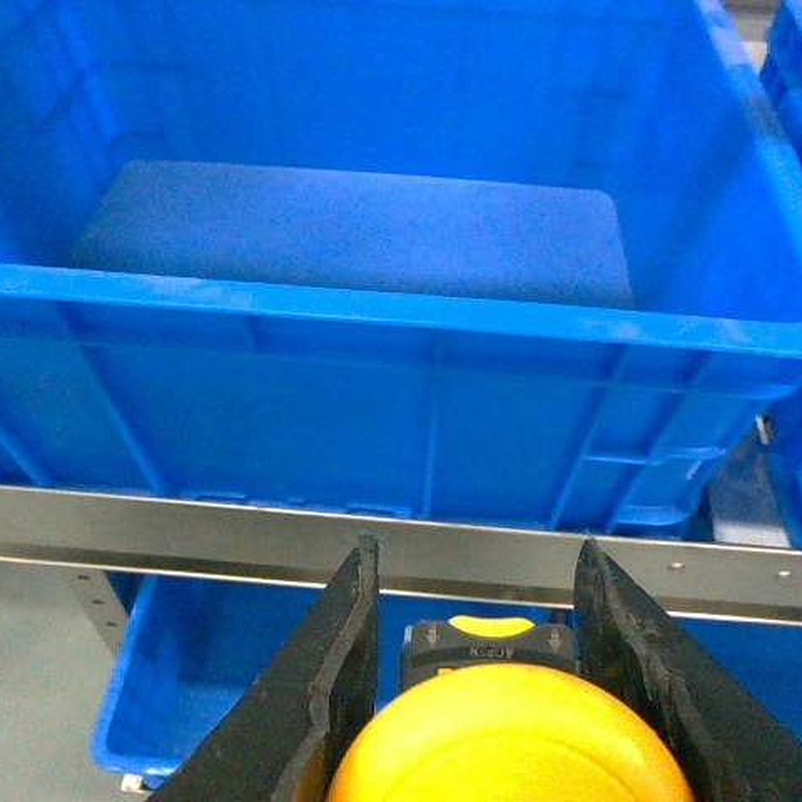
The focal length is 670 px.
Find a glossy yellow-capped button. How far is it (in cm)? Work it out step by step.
Pixel: (505, 742)
Edges: (361, 733), (654, 733)
Size in the image = 654 − 361 = 293 px
True size ≈ 3.1 cm
Distance from the camera = focal length × true size ÷ size in the image = 670 × 3.1 ÷ 293 = 7.1 cm
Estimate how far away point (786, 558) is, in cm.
34.5
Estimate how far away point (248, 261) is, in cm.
49.3
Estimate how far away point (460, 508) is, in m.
0.333
